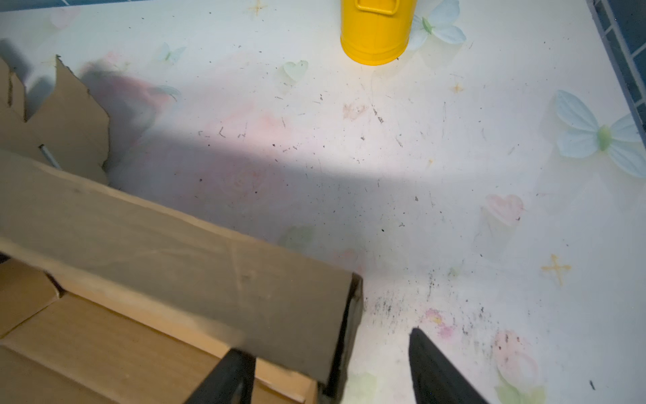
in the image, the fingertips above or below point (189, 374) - above
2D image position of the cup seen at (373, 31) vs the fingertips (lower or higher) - higher
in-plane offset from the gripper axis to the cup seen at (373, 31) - 5.6 cm right, then 14.3 cm up
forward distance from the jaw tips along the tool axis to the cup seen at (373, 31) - 26.1 cm
